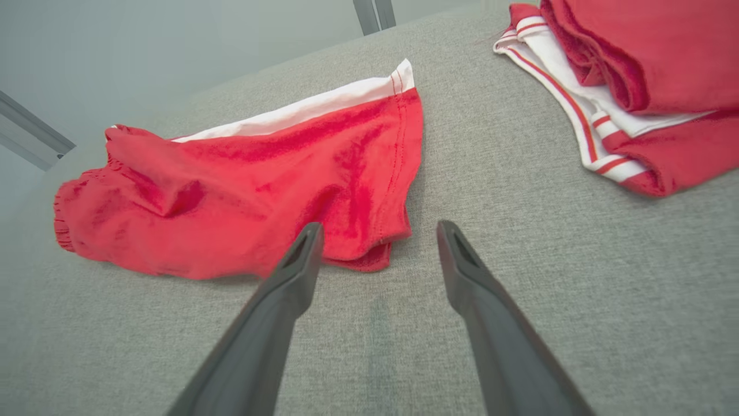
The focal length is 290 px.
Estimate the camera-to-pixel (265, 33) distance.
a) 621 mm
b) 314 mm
a) 621 mm
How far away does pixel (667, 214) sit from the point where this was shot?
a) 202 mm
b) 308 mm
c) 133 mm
c) 133 mm
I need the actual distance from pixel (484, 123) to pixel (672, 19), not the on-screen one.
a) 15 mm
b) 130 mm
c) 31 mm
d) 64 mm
b) 130 mm
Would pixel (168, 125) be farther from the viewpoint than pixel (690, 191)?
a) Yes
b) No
a) Yes
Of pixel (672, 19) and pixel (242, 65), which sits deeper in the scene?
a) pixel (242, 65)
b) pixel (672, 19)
a) pixel (242, 65)
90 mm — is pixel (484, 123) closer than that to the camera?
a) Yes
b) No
b) No
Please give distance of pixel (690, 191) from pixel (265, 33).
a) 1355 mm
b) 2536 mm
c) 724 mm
c) 724 mm
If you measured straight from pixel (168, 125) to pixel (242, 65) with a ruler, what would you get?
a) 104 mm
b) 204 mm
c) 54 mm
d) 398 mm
d) 398 mm
